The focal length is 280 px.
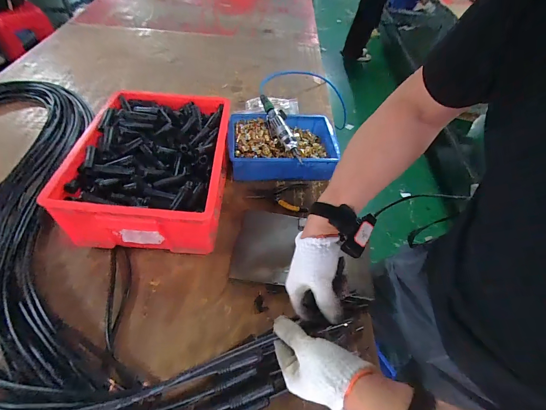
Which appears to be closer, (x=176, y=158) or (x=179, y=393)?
(x=179, y=393)

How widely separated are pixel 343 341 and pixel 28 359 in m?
0.54

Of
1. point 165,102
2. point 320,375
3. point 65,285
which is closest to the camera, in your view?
point 320,375

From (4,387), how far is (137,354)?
188 mm

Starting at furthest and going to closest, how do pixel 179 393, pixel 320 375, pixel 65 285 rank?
1. pixel 65 285
2. pixel 179 393
3. pixel 320 375

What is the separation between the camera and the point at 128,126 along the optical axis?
667 mm

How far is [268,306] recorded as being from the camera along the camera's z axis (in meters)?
0.55

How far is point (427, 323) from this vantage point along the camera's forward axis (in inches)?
19.55

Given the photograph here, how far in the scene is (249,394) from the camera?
17.10 inches

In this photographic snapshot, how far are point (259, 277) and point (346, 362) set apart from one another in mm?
271

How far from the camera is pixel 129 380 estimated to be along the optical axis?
464mm

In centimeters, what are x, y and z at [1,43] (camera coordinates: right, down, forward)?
(-187.8, -111.4, 194.4)

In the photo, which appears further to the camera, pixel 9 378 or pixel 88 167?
pixel 88 167

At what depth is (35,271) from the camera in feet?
1.82

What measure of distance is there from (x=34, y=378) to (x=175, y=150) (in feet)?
1.55

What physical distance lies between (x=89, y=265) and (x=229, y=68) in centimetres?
100.5

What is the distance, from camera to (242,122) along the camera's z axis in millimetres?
809

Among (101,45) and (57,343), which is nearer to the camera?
(57,343)

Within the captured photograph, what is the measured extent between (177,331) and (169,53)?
1.24 metres

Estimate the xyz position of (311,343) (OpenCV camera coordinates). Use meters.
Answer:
(0.049, 0.176, 0.358)

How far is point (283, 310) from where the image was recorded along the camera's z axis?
546 mm

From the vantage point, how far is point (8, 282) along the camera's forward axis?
0.54m

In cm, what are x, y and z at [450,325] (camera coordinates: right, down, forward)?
(27.5, 18.7, 43.6)
